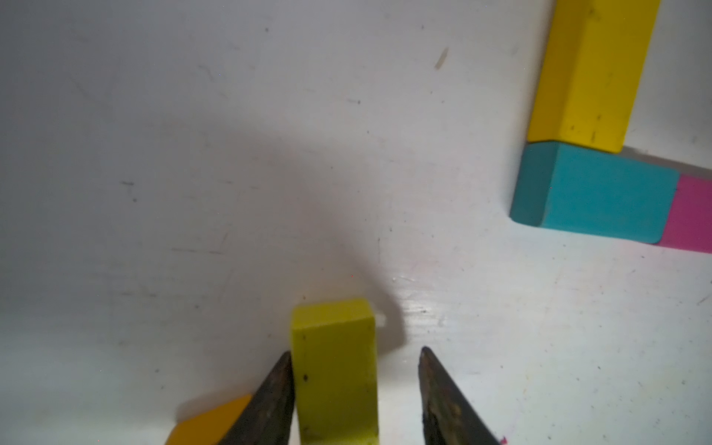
**How far is point column 631, row 246 from me, looking through this camera (centimetres)?**
11.3 cm

**Between point column 138, row 27 and point column 469, row 76, how far is it (centimetres)?**
10.4 cm

**I'd like the distance from the camera to point column 138, row 27. Answer in centimetres.**
7.1 cm

**Measure point column 216, row 101 to point column 524, row 375, straight line. Answer in centimetres.**
16.3 cm

**Which object has the greater depth, point column 524, row 375 or point column 469, row 76?**
point column 524, row 375

